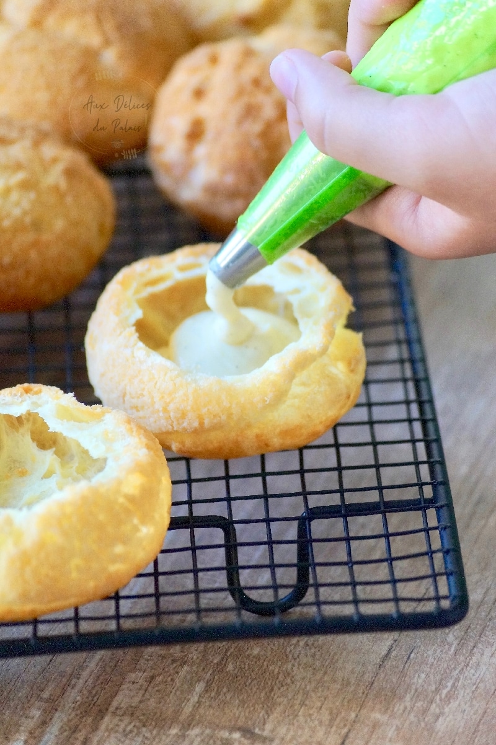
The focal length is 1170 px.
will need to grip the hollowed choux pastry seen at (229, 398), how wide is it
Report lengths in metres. 0.078 metres
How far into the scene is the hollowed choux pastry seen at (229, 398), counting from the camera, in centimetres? 31.5 centimetres
